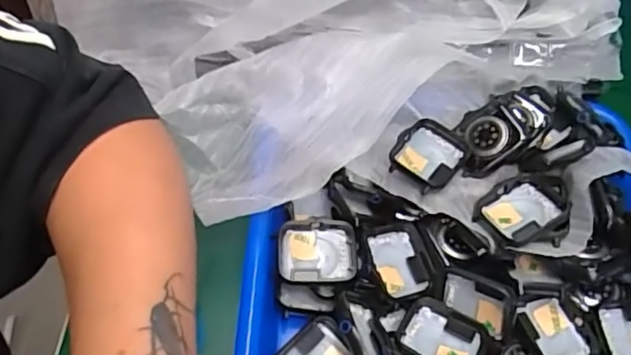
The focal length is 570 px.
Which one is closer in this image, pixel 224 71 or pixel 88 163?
pixel 88 163

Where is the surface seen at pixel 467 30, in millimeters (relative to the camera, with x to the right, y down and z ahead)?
(100, -97, 376)

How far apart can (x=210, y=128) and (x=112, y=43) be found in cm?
8.8

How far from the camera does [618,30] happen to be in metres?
0.371

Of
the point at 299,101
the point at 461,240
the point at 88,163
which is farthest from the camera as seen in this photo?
the point at 299,101

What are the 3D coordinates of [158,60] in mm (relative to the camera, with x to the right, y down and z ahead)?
(-109, -82, 399)

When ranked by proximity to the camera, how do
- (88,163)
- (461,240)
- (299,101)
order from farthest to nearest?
1. (299,101)
2. (461,240)
3. (88,163)

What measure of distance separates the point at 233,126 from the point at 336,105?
0.069 metres

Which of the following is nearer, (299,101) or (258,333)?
(258,333)

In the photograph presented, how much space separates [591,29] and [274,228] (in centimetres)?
24.3

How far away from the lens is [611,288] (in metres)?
0.316

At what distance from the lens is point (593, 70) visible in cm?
39.0

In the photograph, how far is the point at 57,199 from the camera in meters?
0.264

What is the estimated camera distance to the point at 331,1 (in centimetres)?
35.0

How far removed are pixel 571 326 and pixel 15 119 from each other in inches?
11.69

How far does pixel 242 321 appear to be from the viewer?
0.288m

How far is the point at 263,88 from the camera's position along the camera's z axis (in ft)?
1.217

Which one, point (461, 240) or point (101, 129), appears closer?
point (101, 129)

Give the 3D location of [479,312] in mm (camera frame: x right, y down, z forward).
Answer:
(88, 73, 308)

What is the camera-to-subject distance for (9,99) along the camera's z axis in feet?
0.819

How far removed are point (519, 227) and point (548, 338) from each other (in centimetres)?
6.1

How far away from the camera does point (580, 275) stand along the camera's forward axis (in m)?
0.300

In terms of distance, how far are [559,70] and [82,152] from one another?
1.000 feet
